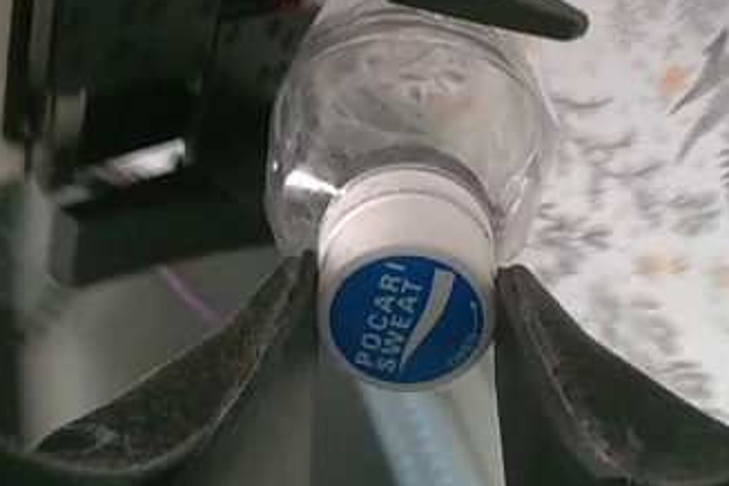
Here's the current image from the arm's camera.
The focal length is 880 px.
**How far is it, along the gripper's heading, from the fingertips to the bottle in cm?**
3.6 centimeters

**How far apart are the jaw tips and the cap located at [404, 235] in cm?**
1.8 centimeters

